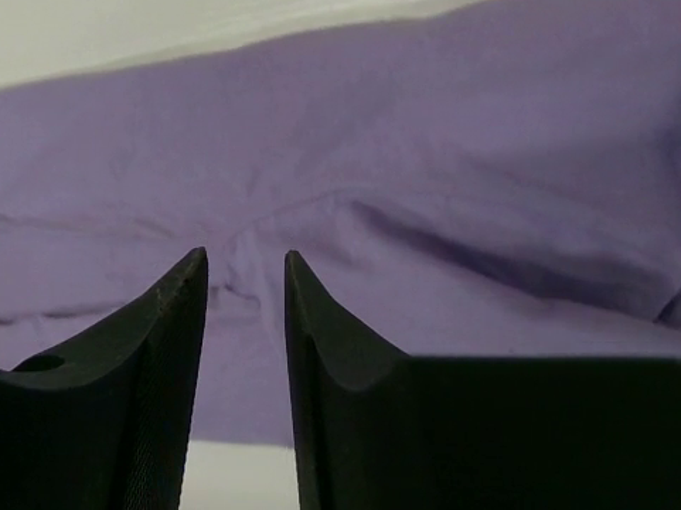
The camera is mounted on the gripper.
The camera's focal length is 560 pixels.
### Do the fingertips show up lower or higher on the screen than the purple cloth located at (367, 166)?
lower

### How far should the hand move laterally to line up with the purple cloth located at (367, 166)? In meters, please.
right: 0.055 meters

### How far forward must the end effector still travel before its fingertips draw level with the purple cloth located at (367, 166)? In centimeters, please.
10.4 centimeters

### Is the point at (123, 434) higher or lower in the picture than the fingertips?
lower

